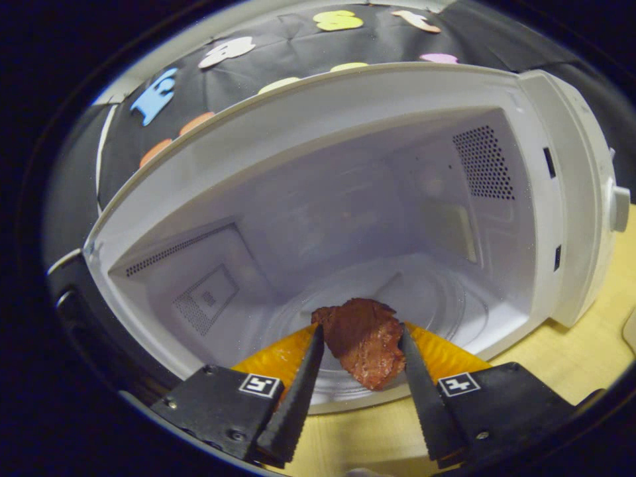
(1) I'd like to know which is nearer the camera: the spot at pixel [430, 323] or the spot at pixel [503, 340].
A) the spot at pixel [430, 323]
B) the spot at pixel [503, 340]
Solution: B
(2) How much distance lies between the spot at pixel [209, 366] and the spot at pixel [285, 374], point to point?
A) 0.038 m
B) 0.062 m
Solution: A
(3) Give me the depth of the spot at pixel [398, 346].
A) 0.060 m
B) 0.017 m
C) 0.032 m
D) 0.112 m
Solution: D
